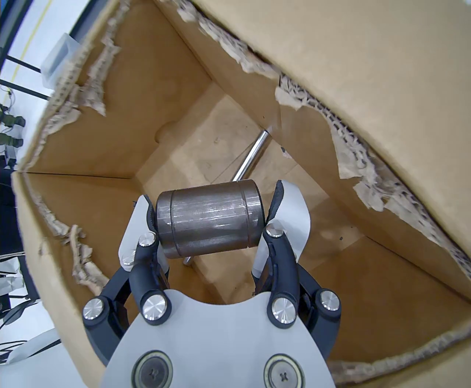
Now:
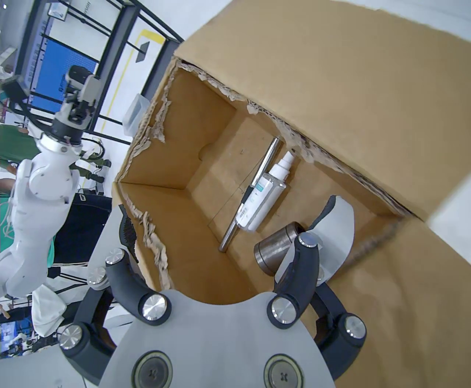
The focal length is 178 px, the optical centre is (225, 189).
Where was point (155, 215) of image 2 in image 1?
[89, 227]
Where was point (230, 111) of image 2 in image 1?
[204, 80]
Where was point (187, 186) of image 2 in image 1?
[137, 174]
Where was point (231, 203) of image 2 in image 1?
hidden
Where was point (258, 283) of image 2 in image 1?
[226, 296]
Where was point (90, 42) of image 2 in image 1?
out of view
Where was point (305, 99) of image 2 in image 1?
[402, 110]
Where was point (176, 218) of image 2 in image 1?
[122, 225]
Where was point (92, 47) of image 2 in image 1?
out of view
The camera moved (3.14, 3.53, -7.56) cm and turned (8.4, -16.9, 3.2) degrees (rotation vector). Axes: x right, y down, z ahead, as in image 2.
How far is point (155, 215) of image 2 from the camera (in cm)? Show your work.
In image 1: (89, 227)
Lens distortion: small
With the camera's turn undone = (89, 227) rotated by (-8.4, 16.9, -3.2) degrees = (157, 253)
Shift in y = 253 − 215 = 38 px
Pixels from centre = 253 − 189 = 64 px
Depth = (focal length × move down − pixels from centre × move ahead) / shift = (178 × 3.53 − 64 × (-7.56)) / 38 = (628.34 − (-483.84)) / 38 = 1112.18 / 38 = 29.3 cm
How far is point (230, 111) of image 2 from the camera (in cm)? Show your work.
In image 1: (204, 80)
Lens distortion: small
With the camera's turn undone = (204, 80) rotated by (-8.4, 16.9, -3.2) degrees = (252, 113)
Shift in x = 252 − 230 = 22 px
Pixels from centre = 252 − 225 = 27 px
Depth = (focal length × move right − pixels from centre × move ahead) / shift = (178 × 3.14 − 27 × (-7.56)) / 22 = (558.92 − (-204.12)) / 22 = 763.04 / 22 = 34.7 cm
